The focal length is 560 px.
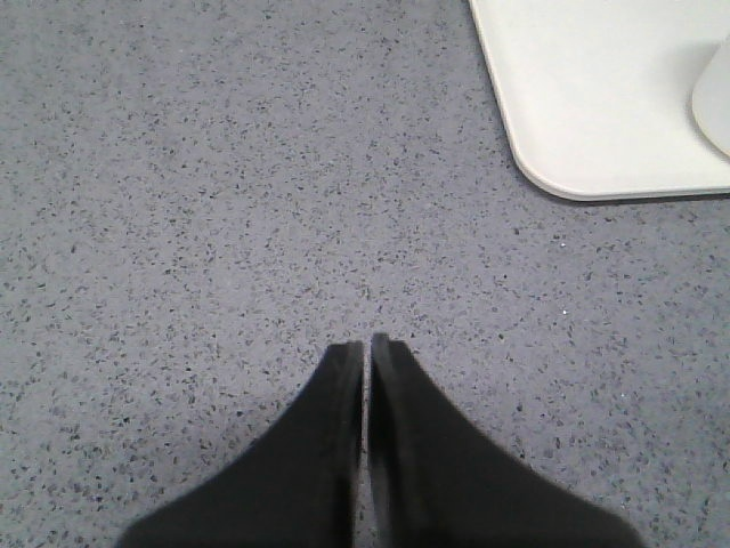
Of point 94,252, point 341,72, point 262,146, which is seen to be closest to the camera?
point 94,252

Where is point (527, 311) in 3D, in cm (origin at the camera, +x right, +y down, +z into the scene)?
(7.6, 2.9, 26.3)

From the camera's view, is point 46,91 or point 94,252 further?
point 46,91

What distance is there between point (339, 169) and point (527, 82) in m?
0.133

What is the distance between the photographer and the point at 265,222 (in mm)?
283

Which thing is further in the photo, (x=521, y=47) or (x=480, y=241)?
(x=521, y=47)

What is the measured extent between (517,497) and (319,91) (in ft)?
0.982

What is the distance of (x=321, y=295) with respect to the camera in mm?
263

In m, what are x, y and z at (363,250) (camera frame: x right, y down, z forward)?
(-0.001, 0.001, 0.276)

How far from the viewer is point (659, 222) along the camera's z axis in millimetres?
293

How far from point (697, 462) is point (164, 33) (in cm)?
36.4

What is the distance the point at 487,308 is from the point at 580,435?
0.065 m

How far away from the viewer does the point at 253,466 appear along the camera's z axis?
0.068 m

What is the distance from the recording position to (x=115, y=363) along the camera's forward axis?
24.2 centimetres

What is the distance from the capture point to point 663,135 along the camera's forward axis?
1.064ft

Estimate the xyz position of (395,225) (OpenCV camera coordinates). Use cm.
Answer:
(1.5, -1.2, 28.5)

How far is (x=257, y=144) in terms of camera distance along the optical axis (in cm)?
30.9

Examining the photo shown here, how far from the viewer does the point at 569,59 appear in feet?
1.165

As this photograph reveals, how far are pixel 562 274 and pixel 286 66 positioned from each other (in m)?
0.202

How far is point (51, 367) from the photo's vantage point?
0.788 ft

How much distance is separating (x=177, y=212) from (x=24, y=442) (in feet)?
0.391

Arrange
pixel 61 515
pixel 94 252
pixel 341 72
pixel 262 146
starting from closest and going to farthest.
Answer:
pixel 61 515
pixel 94 252
pixel 262 146
pixel 341 72

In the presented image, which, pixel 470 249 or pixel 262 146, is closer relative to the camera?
pixel 470 249
